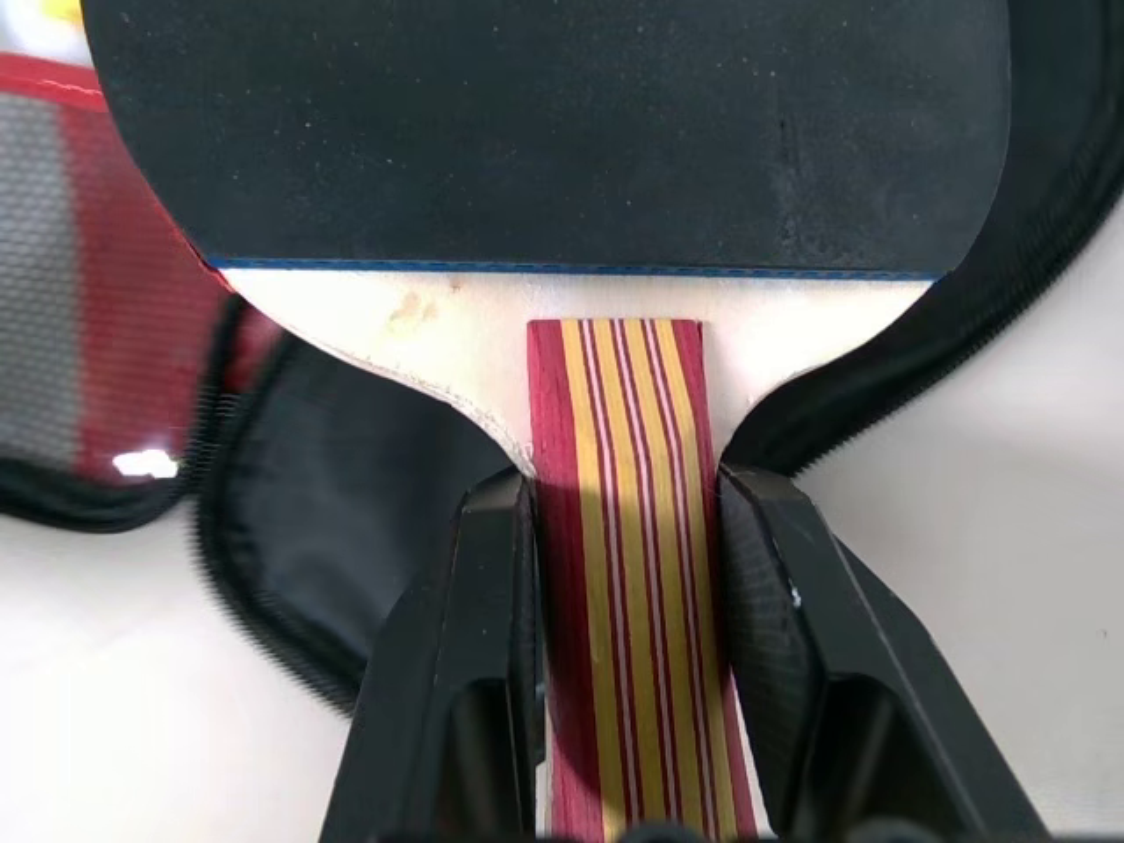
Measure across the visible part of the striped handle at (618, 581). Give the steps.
Physical span ≈ 2.0 cm
Endpoints: (547, 584), (714, 577)
Span in pixels = √((714 - 547)² + (584 - 577)²) = 167 px
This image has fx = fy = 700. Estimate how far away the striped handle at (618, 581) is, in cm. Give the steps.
Depth = focal length × physical span / span in pixels = 700 × 2.0 / 167 = 8.4 cm
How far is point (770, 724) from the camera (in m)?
0.070
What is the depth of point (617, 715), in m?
0.079
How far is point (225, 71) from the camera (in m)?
0.089
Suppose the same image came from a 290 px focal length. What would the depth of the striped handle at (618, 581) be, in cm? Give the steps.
Depth = focal length × physical span / span in pixels = 290 × 2.0 / 167 = 3.5 cm
